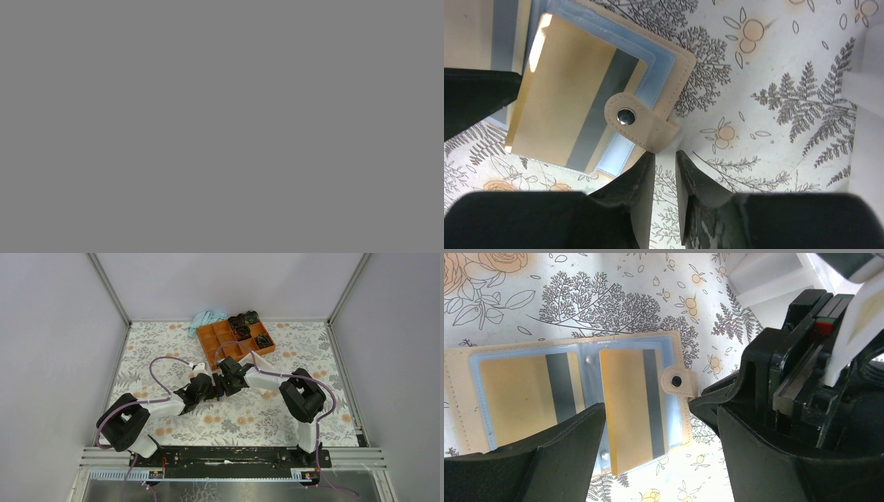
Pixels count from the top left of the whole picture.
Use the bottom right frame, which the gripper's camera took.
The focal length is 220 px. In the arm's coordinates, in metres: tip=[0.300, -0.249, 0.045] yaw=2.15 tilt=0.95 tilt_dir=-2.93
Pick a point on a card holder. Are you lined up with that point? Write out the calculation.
Card holder: at (457, 398)
Spot straight below the gripper: (649, 404)
Gap right in the picture ≈ -0.118 m
Gap up in the picture ≈ 0.006 m
Picture right, in the arm's axes = (cos(yaw), sin(yaw)) = (cos(2.15), sin(2.15)) = (-0.547, 0.837)
Picture up, in the arm's axes = (-sin(yaw), cos(yaw)) = (-0.837, -0.547)
Move = gap right × picture right + gap up × picture up = -0.118 × (-0.547, 0.837) + 0.006 × (-0.837, -0.547) = (0.060, -0.102) m
Goal = tip + move = (0.300, -0.249) + (0.060, -0.102) = (0.360, -0.351) m
Length of the move = √(0.060² + (-0.102)²) = 0.118 m
Lined up (within 0.02 m)? 0.118 ≥ 0.02, so no
